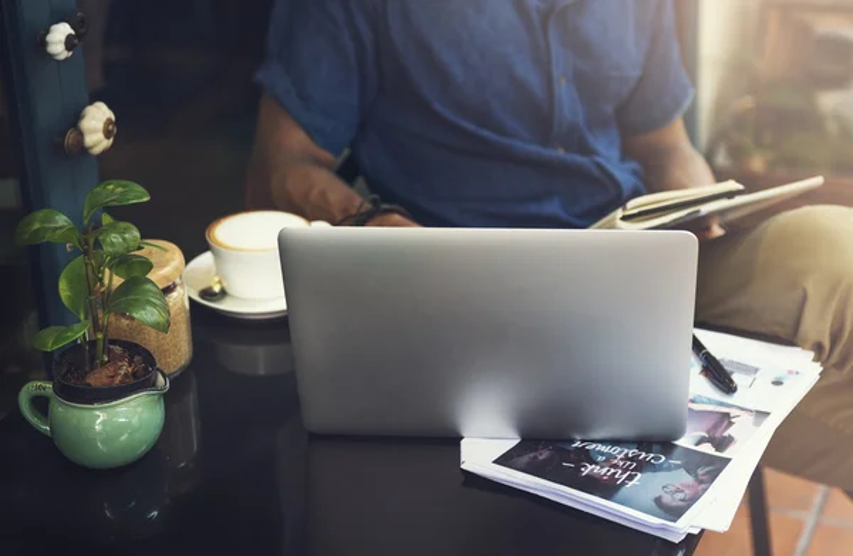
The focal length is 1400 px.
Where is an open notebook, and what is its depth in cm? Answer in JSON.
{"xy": [700, 205], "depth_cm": 121.6}
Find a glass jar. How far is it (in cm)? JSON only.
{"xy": [178, 303], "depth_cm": 117.6}
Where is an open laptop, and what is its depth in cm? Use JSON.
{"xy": [492, 330], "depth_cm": 101.9}
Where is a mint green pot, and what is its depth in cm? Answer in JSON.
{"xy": [100, 424], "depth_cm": 103.1}
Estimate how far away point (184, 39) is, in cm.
139.4
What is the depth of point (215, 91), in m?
1.426
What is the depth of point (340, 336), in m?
1.040
